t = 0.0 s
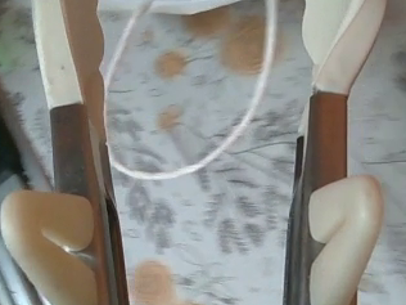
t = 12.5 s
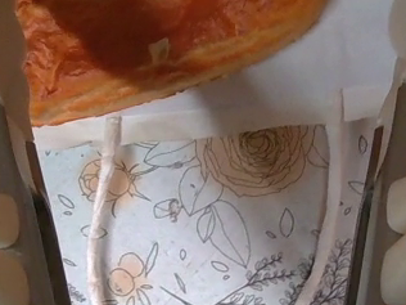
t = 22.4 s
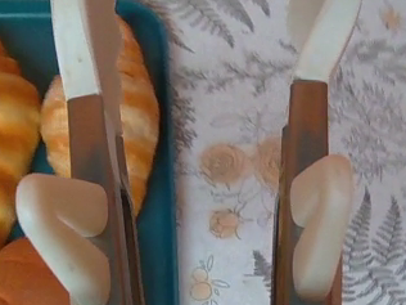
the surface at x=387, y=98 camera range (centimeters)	35.2
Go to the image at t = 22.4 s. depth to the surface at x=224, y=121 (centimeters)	33.7
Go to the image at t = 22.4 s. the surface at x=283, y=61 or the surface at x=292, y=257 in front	surface at x=292, y=257
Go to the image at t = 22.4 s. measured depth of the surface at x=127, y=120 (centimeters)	28.0
